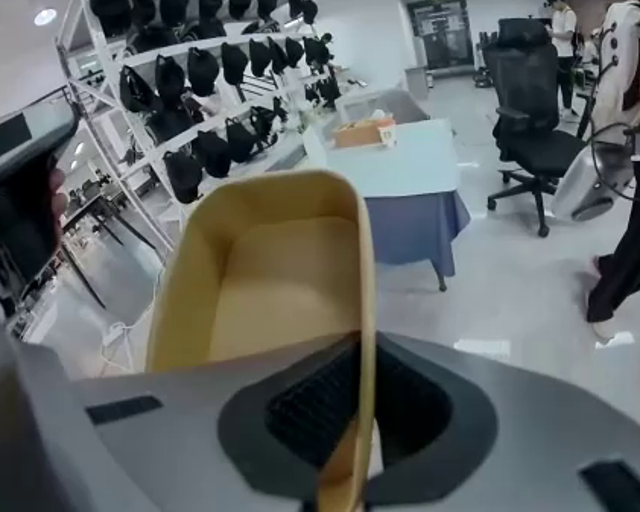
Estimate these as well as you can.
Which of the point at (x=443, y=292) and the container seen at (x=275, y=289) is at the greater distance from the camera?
The point at (x=443, y=292).
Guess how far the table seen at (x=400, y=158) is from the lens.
Roughly 790 millimetres.
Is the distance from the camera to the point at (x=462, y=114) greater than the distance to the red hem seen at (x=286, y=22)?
I can't spot any red hem.
